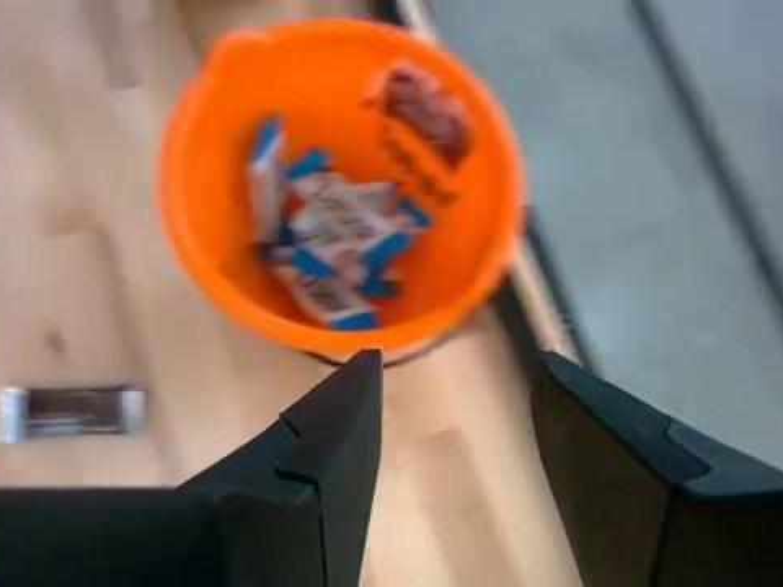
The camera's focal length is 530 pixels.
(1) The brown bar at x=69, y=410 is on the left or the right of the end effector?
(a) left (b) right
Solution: a
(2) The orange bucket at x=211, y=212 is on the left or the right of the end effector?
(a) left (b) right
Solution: a
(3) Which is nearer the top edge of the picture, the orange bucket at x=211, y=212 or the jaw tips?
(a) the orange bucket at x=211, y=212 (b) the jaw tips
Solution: a
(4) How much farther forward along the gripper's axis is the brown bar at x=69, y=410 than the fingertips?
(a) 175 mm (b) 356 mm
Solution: a
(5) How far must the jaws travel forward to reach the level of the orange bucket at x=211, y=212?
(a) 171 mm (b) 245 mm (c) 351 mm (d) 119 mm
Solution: a
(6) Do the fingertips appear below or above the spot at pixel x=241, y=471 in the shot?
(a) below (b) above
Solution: b
